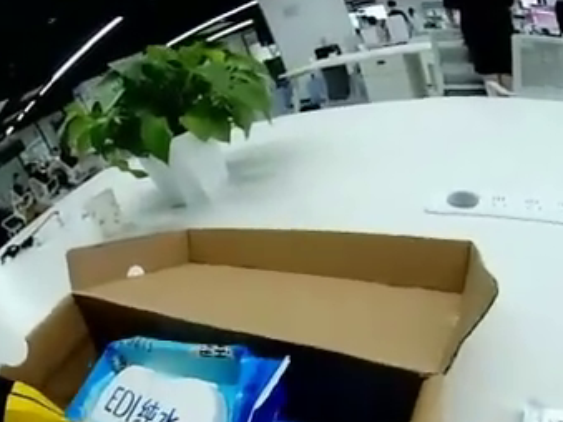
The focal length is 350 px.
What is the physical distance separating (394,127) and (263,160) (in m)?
0.282

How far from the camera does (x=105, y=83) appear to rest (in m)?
0.475

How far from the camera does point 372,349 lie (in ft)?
0.443

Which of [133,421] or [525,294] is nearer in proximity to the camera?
[133,421]

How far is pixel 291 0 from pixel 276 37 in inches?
27.13

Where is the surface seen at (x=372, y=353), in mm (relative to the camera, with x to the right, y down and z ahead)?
(39, 56, 132)

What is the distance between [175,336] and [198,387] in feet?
0.215

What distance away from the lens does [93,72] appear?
5.334 metres

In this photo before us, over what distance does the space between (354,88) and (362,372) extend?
16.173 ft

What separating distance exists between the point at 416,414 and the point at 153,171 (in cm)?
59.4

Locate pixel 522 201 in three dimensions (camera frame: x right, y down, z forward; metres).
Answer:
(0.277, -0.028, 0.337)

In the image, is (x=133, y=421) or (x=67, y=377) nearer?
(x=133, y=421)

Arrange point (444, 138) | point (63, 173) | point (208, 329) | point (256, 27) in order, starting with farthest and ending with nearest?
point (256, 27), point (63, 173), point (444, 138), point (208, 329)

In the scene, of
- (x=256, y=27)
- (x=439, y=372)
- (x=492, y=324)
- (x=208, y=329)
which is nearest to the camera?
(x=439, y=372)

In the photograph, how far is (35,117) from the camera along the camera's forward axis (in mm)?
5049

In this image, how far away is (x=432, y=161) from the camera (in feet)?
1.605

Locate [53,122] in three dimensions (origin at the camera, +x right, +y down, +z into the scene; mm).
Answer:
(-3929, -1833, 5256)

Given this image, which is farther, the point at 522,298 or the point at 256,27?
the point at 256,27

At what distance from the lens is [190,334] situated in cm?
18.2

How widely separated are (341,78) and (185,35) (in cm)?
284.7

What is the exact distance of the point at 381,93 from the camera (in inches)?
112.67

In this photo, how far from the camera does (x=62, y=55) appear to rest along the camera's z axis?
4.559 metres

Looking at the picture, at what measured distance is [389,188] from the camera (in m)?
0.449
